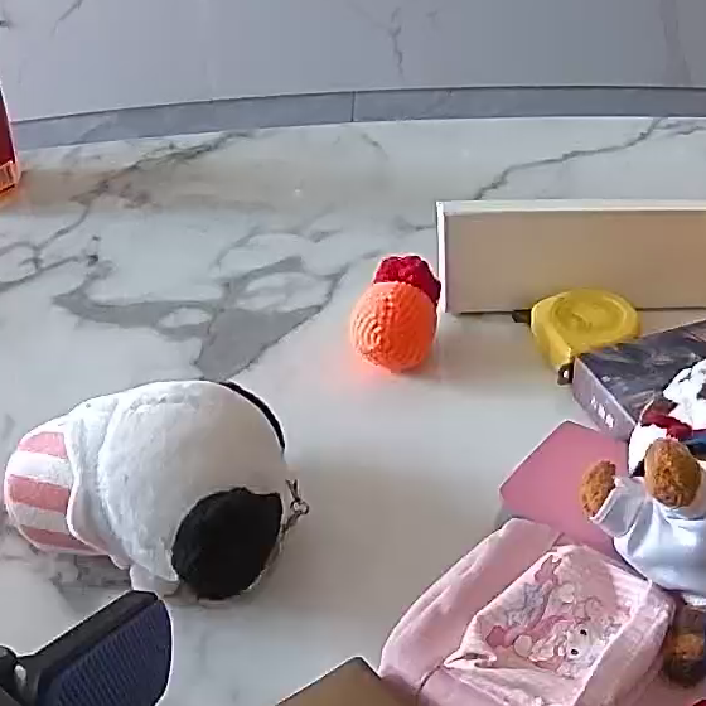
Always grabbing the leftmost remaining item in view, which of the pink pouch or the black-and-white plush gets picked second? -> the pink pouch
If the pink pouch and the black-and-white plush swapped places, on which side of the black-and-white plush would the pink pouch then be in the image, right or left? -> left
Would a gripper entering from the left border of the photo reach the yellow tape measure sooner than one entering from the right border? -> no
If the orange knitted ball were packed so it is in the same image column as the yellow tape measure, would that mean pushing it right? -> yes
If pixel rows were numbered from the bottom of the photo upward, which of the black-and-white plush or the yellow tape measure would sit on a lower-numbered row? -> the black-and-white plush
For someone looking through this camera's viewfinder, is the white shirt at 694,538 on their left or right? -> right
